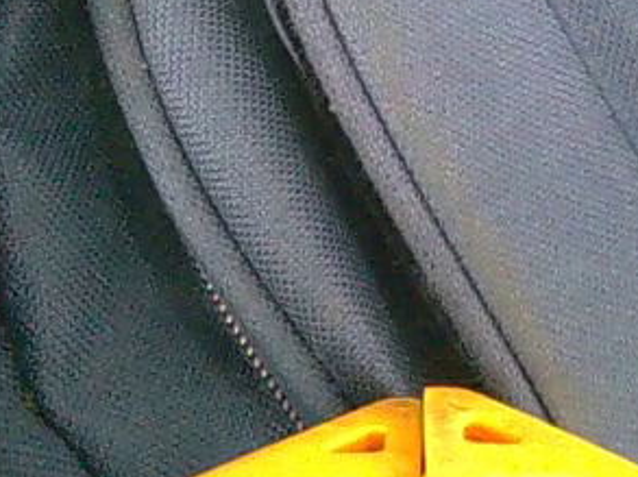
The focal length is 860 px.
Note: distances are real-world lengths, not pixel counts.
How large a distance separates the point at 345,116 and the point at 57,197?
0.04 metres

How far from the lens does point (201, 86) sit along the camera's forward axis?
9.7cm

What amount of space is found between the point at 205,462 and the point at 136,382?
0.01 meters

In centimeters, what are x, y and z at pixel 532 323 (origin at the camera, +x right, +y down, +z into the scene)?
(2.5, 1.0, 10.0)

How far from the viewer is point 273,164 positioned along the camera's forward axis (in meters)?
0.10

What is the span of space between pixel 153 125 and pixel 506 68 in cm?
4.1

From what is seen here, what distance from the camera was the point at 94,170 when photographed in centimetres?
10.8

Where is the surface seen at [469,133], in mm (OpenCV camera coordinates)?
(17, -12, 98)

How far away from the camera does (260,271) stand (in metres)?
0.10

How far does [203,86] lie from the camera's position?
0.10 meters

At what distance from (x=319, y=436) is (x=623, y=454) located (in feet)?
0.14

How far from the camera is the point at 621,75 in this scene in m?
0.10

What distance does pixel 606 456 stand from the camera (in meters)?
0.08

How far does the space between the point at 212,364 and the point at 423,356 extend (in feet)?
0.09

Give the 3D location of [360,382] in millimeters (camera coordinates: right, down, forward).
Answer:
(5, 16, 101)

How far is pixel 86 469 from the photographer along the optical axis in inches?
4.34

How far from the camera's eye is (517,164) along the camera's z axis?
3.93 inches

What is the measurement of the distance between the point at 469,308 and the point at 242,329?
0.03 m
